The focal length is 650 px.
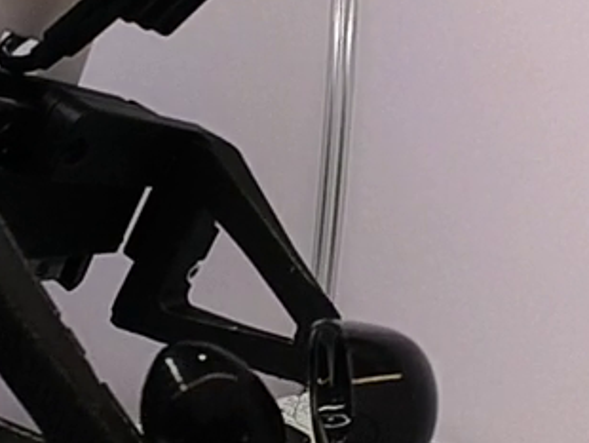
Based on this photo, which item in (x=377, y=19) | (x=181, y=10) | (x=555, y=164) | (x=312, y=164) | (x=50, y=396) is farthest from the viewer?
(x=312, y=164)

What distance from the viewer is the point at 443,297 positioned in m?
0.863

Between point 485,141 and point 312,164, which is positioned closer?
point 485,141

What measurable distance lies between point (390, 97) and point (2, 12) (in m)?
0.849

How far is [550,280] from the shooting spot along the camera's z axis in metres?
0.736

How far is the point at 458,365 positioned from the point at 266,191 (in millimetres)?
381

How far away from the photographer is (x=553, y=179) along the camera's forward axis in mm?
730

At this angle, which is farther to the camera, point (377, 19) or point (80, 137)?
point (377, 19)

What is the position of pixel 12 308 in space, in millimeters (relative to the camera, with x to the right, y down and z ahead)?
(-37, 12, 80)

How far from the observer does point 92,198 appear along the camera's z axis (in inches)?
6.88

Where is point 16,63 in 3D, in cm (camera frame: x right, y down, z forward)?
(-6.8, -3.9, 14.5)

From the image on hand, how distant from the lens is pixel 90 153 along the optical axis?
0.503 feet

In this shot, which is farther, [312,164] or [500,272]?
[312,164]

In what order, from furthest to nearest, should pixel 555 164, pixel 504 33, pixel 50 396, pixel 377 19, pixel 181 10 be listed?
pixel 377 19, pixel 504 33, pixel 555 164, pixel 181 10, pixel 50 396

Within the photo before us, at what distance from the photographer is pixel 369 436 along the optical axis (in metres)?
0.079

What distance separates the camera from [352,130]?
100.7 cm

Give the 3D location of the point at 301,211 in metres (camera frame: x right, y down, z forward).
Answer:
(0.010, -0.015, 1.024)

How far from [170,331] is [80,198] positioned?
0.158ft

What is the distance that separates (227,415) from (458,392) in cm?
82.1

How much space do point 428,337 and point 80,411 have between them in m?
0.844

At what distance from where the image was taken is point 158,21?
5.54 inches

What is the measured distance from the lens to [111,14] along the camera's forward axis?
131 mm

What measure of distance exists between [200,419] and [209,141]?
0.390 ft
